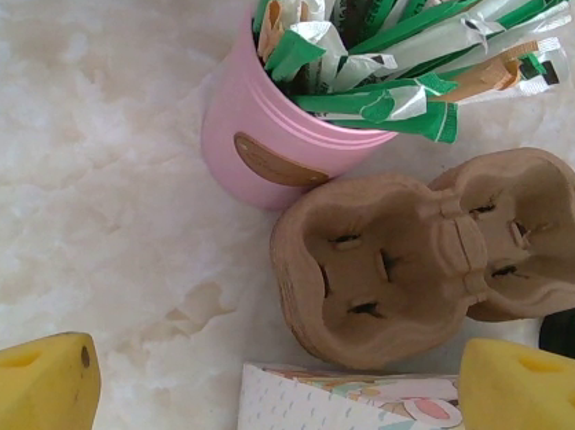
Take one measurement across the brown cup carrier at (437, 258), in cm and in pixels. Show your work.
Actual size ≈ 9.0 cm
Edge pixels: (412, 177), (459, 325)
Apparent size = √((459 − 412)² + (325 − 177)²) = 155 px
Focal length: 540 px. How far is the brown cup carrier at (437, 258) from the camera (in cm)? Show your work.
Distance = focal length × actual size ÷ apparent size = 540 × 9.0 ÷ 155 = 31.4 cm
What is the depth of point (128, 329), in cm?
34.1
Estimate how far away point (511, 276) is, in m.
0.364
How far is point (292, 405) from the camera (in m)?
0.232
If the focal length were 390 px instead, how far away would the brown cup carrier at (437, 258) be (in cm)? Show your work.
Distance = focal length × actual size ÷ apparent size = 390 × 9.0 ÷ 155 = 22.6 cm
